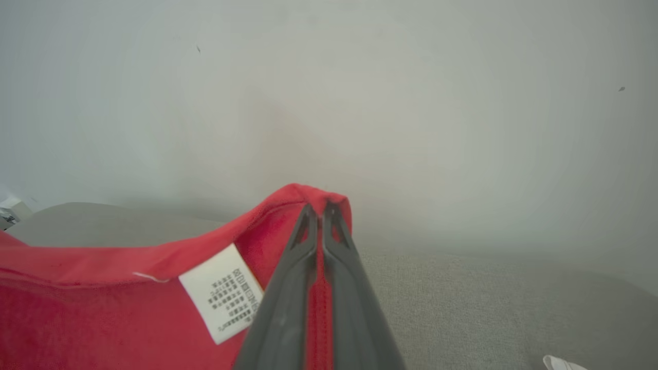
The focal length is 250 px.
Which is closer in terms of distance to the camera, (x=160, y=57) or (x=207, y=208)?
(x=160, y=57)

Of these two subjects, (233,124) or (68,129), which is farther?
(68,129)

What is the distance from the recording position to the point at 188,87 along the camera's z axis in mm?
423

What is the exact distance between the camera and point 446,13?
290 mm

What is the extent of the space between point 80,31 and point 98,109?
5.72 inches

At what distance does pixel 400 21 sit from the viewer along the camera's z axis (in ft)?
1.002

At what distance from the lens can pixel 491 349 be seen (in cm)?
23.3

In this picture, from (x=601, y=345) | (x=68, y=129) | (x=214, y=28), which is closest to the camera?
(x=601, y=345)

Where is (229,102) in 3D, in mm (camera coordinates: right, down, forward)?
(-171, -171, 422)

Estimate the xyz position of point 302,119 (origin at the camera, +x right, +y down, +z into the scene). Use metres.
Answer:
(-0.046, -0.137, 0.410)

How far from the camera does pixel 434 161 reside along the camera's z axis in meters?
0.398

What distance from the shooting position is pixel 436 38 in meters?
0.306

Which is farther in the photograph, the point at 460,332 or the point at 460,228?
the point at 460,228

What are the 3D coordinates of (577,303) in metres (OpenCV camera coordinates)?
(0.282, 0.115, 0.272)

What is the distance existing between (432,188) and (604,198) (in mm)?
256

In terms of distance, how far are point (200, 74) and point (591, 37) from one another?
1.743 feet

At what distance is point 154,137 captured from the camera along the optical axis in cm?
50.5

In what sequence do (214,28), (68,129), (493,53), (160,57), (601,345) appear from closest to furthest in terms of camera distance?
(601,345)
(493,53)
(214,28)
(160,57)
(68,129)

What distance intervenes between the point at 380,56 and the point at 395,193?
220mm

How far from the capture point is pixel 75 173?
0.641 m

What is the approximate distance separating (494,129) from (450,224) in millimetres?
182

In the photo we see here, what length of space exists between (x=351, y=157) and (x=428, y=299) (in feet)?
0.820

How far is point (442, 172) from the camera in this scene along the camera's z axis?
0.405 m
